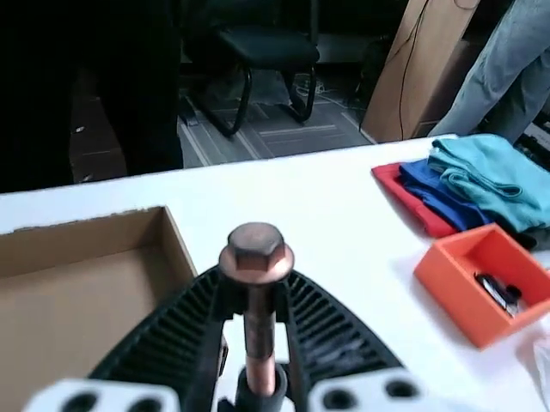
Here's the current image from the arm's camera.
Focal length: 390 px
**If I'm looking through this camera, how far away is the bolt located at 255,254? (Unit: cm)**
approximately 11.3 centimeters

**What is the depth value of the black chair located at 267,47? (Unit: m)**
approximately 1.776 meters

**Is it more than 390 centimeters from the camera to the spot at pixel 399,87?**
no

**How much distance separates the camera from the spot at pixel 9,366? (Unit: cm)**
approximately 29.1 centimeters

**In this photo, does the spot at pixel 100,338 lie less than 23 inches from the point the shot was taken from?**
yes

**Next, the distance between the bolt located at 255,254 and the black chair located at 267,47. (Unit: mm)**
approximately 1818 millimeters

